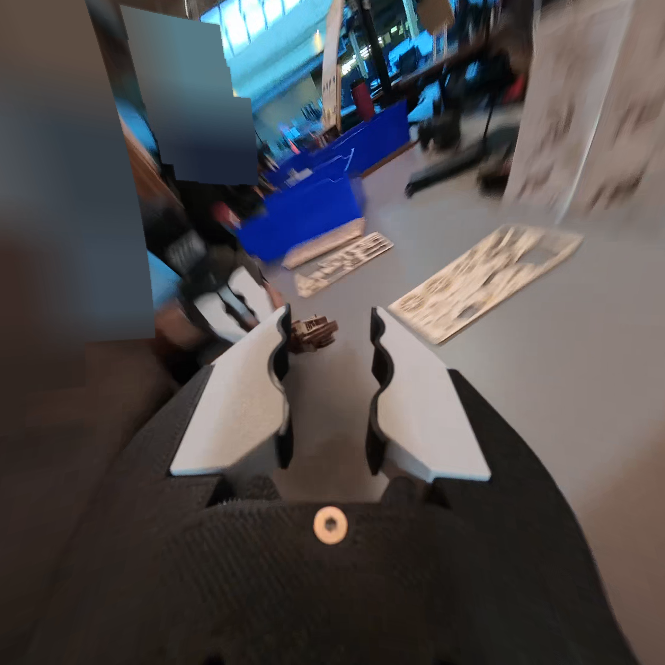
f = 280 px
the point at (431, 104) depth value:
275.8 cm
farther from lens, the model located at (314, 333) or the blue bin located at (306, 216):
The blue bin
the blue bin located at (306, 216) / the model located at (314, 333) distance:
46.0 cm
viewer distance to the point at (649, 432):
15.4 cm
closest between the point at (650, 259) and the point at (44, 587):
The point at (44, 587)
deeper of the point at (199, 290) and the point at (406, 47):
The point at (406, 47)
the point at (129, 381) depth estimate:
27.4 cm
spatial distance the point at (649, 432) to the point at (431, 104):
357.3 cm
